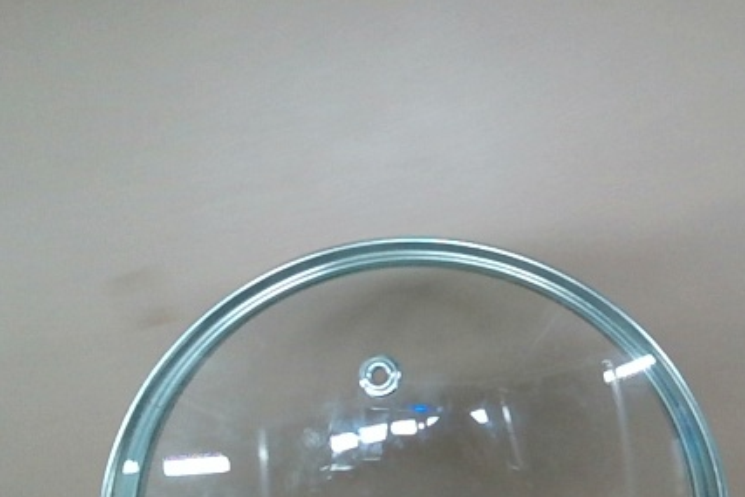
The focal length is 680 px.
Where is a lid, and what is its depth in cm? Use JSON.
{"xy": [433, 377], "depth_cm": 32.2}
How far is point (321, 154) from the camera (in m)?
0.333
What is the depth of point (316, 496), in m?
0.309
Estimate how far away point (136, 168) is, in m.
0.330
